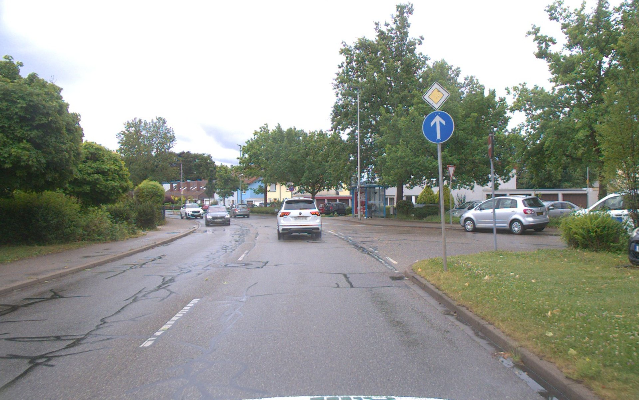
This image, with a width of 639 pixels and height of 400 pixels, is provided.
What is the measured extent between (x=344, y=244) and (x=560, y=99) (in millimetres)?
14798

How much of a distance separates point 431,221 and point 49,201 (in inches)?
825

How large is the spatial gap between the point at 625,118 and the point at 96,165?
18952 mm

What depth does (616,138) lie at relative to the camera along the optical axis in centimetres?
1325

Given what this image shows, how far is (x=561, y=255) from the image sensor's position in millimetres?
11967

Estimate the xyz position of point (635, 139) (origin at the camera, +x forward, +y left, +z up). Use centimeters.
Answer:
(1294, -748, 131)

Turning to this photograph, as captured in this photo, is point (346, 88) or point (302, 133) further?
point (302, 133)

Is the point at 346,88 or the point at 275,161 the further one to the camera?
the point at 275,161

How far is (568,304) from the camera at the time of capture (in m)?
6.30

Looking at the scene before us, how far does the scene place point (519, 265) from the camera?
34.0 ft

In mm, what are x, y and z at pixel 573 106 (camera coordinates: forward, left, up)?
(25784, -11921, 4100)

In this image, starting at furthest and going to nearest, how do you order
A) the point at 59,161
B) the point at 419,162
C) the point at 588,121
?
the point at 419,162 > the point at 588,121 > the point at 59,161

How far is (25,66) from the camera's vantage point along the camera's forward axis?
52.8ft

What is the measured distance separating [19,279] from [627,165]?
13.8 m

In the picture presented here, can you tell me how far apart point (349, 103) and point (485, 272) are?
1315 inches

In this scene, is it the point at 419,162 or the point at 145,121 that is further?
the point at 145,121

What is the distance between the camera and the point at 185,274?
38.5 ft

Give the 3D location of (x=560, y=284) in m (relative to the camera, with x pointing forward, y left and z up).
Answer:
(7.69, -3.37, -1.20)

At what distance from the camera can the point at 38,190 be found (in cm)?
1736

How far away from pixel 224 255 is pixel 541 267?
8992 mm

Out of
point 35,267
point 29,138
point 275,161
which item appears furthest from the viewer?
point 275,161

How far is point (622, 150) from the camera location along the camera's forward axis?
12.7m

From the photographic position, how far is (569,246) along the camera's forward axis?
13.0 meters
